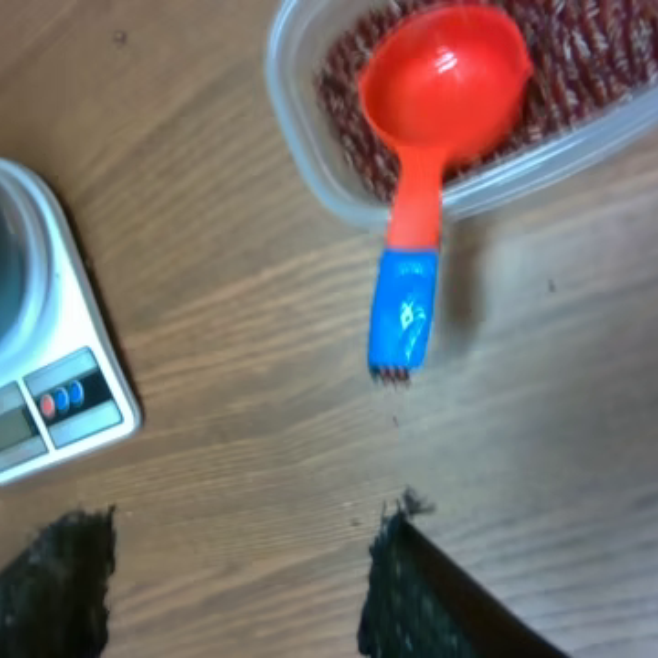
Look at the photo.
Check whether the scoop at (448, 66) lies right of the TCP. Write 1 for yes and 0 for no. 1
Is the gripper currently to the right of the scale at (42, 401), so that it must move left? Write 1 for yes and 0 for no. 1
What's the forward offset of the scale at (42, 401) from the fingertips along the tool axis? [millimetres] about 277 mm
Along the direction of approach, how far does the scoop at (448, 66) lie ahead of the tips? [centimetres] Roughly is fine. about 21 cm
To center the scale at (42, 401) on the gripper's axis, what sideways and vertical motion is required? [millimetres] 142 mm left, 145 mm down
